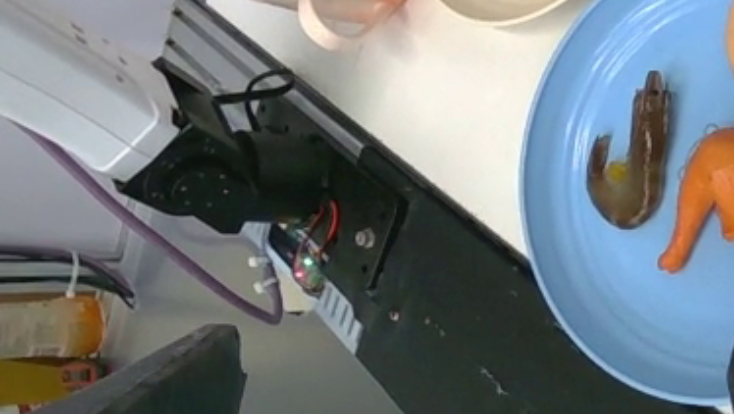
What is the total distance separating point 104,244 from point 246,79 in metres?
0.29

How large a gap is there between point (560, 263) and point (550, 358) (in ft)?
0.19

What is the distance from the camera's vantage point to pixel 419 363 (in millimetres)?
529

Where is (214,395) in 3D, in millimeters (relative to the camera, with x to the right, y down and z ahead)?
(-24, 30, 138)

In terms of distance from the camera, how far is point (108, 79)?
19.10 inches

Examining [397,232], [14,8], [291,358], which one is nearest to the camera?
[14,8]

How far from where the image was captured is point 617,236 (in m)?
0.40

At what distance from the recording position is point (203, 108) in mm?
552

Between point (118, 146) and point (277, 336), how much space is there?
22.8 cm

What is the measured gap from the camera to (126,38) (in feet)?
2.77

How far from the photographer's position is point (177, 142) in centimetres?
52.5

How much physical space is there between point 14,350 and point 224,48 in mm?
405

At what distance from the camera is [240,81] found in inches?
28.68

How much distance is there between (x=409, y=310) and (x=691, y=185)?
230 millimetres

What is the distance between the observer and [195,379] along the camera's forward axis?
0.13 m

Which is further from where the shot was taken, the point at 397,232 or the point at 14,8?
the point at 397,232

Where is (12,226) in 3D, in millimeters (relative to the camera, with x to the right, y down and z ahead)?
(-331, 20, 862)

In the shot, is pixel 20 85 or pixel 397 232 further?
pixel 397 232

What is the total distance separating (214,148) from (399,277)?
14.0 centimetres

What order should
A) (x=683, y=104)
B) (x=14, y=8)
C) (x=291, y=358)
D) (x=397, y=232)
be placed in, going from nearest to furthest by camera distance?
(x=683, y=104) → (x=14, y=8) → (x=397, y=232) → (x=291, y=358)

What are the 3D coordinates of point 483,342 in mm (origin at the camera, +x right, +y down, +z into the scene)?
(68, 78, 483)

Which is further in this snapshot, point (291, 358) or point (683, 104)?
point (291, 358)

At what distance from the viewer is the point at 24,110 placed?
47.3cm
